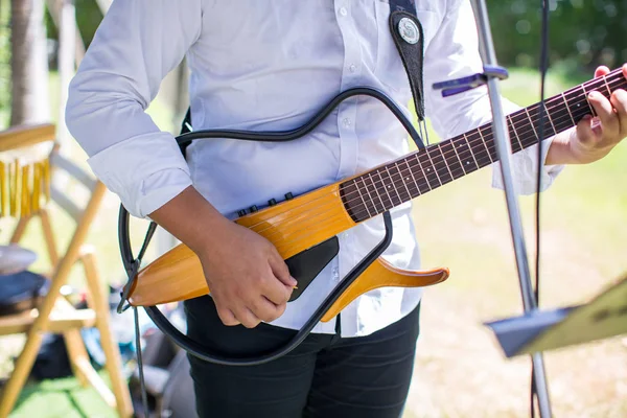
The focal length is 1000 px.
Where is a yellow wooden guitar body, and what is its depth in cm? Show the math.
Location: (288, 242)
Opposite edges: (138, 274), (445, 271)
Size in the image = sqrt((445 - 138)^2 + (274 - 271)^2) = 307 px
Physical size: about 44.0 cm
Distance from the camera = focal length * physical size / size in the image = 1000 * 44.0 / 307 = 143.3 cm
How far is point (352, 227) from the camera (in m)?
1.448
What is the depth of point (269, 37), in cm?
135.1
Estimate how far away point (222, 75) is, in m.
1.379
